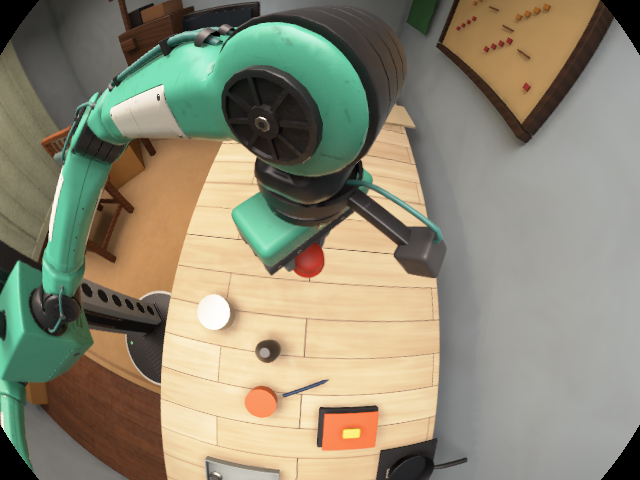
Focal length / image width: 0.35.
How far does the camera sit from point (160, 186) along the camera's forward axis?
1641mm

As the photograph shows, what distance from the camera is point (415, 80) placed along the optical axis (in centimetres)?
120.8

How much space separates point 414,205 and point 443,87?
0.75 meters

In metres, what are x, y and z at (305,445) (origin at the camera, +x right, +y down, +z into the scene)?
(-0.044, 0.629, 0.475)

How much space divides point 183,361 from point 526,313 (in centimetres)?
106.0

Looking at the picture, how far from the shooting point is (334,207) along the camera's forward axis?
0.415 ft

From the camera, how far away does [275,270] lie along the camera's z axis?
175 mm

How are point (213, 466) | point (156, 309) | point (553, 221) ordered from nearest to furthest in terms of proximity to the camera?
point (553, 221) < point (213, 466) < point (156, 309)

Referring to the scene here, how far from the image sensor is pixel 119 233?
1.41 m

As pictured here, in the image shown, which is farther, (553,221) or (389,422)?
(389,422)

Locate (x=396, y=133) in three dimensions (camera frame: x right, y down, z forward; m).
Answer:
(0.417, -0.580, 1.069)

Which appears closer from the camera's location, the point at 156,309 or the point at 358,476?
the point at 358,476

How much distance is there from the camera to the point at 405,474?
414mm

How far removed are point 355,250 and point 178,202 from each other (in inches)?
62.65

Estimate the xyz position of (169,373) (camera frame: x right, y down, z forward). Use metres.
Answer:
(-0.488, 0.433, 0.514)

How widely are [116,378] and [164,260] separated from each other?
3.559ft

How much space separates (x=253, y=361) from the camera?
1.895 ft

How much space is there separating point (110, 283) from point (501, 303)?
2428mm

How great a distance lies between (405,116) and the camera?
3.725 feet

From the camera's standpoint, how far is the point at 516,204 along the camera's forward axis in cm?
51.3

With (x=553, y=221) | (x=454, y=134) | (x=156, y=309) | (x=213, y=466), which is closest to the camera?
(x=553, y=221)

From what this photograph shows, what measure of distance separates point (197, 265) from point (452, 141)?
1.22 metres

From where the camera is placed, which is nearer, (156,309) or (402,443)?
(402,443)
